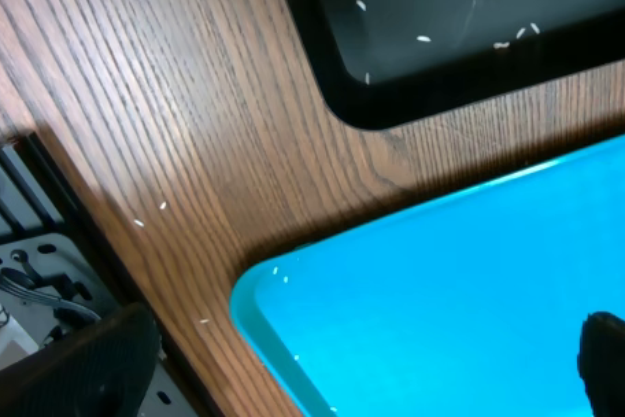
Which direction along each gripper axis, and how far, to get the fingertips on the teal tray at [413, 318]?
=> right by 32 millimetres, down by 172 millimetres, forward by 178 millimetres
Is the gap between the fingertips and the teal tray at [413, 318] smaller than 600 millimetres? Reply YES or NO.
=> YES
